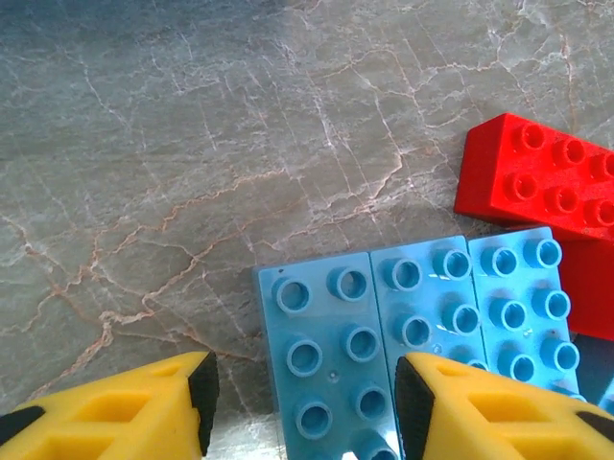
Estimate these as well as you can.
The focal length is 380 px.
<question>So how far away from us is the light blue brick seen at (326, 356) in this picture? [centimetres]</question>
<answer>10.1cm.</answer>
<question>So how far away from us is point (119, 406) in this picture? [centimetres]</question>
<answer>7.0cm.</answer>
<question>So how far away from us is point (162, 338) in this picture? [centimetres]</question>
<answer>11.0cm.</answer>
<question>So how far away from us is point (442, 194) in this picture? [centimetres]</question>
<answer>13.4cm.</answer>
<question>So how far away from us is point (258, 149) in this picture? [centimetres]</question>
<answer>12.0cm.</answer>
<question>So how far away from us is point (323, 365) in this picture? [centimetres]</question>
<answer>10.0cm.</answer>
